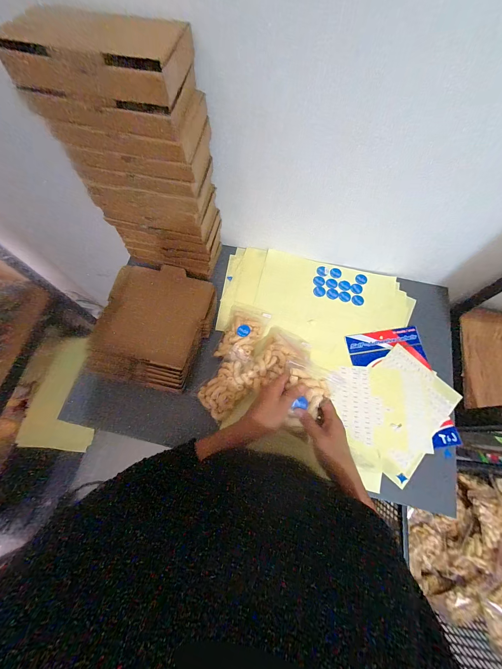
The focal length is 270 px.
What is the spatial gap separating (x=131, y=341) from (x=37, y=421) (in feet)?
3.035

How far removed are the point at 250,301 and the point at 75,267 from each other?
37.67 inches

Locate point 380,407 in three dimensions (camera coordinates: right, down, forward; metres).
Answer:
(0.265, 0.149, 0.554)

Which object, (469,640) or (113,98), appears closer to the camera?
(113,98)

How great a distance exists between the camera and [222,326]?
62.3 centimetres

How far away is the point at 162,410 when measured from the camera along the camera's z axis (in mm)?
669

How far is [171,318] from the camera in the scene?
69.1 cm

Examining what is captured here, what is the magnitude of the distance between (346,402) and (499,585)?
0.575 m

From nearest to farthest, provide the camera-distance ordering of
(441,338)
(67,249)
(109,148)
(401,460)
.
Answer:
(109,148), (401,460), (441,338), (67,249)

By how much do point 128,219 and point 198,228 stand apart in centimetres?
14.7

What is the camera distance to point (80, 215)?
3.617ft

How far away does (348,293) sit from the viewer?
0.648 metres

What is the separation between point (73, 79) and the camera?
1.019ft

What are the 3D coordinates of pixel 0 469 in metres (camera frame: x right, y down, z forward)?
(-1.005, 0.539, 1.083)

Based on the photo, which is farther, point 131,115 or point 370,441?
point 370,441

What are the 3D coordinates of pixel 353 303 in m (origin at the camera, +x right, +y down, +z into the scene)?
(0.243, -0.074, 0.638)

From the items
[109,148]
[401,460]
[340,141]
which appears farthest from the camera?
[340,141]

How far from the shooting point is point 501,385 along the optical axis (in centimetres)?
61.9

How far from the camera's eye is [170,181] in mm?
423

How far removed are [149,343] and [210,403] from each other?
241mm

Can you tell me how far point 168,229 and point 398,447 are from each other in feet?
2.068

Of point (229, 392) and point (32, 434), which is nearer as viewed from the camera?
point (229, 392)

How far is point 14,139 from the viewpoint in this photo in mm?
837
